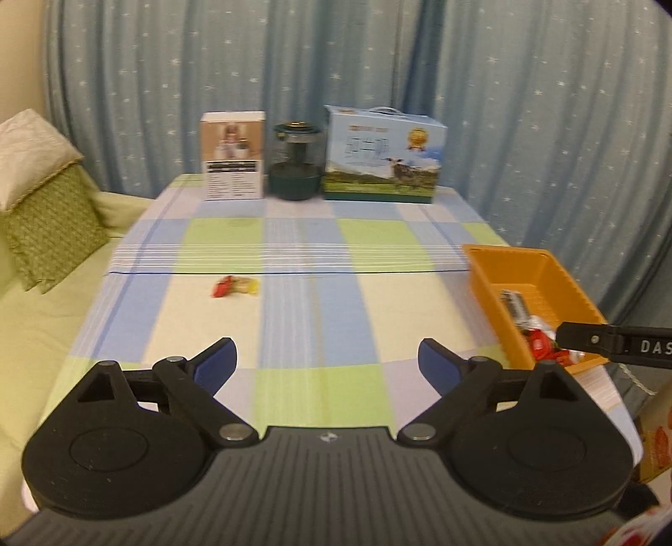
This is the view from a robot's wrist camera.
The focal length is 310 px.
**Distance of the blue milk carton from the lens? In centimeters, please. Return JSON.**
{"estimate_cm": 67.3}

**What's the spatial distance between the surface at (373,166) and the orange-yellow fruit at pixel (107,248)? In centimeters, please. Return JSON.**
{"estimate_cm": null}

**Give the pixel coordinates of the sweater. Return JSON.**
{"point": null}

**Straight-line distance, the surface at (584,238) to the surface at (329,392)? In centimeters, please. Return JSON.**
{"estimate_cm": 115.8}

**From where this photo was taken, how far away is the orange tray? In centimeters, please. Return JSON.**
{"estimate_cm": 49.9}

